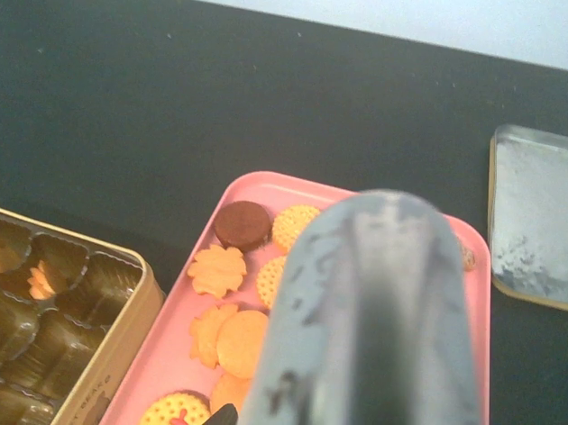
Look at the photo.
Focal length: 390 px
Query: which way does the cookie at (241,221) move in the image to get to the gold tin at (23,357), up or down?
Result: down
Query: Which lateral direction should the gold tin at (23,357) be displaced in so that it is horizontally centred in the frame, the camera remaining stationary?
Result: right
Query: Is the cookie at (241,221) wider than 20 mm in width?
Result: yes
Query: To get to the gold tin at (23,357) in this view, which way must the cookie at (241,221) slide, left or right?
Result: left
